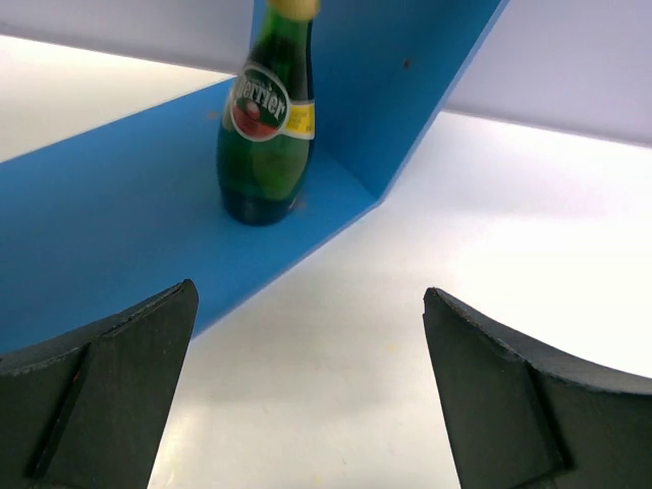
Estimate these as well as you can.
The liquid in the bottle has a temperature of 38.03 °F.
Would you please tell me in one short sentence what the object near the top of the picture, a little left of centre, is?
It is a green Perrier bottle.
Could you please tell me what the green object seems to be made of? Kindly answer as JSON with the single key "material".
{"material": "glass"}
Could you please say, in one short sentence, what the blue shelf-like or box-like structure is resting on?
The blue structure is resting on a white surface.
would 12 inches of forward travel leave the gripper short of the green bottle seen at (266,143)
no
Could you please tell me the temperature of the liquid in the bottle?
It is 38.03 °F.
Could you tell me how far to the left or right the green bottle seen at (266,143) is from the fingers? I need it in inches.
left 1.3 inches
